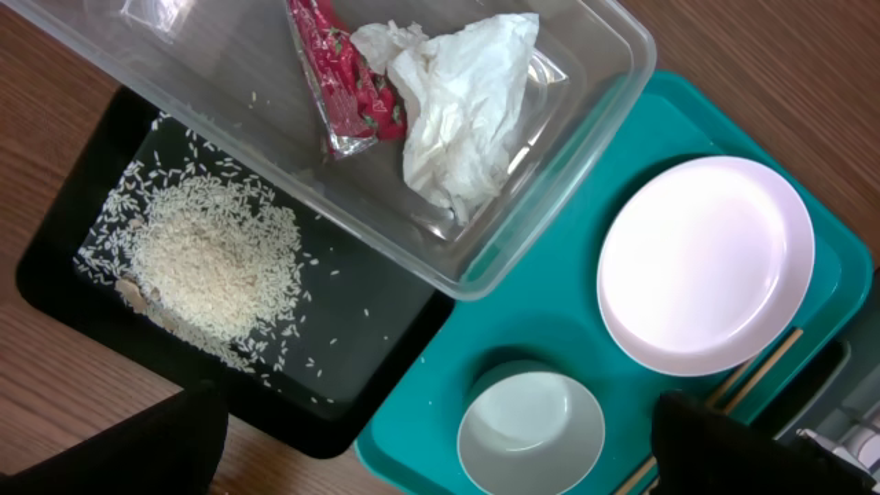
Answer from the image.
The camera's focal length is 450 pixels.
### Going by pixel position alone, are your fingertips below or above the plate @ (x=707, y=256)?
below

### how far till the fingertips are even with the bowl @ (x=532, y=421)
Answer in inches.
8.9

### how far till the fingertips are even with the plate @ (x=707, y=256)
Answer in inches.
10.7

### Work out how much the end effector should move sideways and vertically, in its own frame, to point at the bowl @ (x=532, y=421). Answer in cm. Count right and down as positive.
+8.3, +24.7

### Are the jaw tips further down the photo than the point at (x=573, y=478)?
no

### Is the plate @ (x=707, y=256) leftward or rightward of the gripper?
right

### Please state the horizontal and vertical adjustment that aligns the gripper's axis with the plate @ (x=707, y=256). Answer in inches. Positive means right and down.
+9.0, +4.0

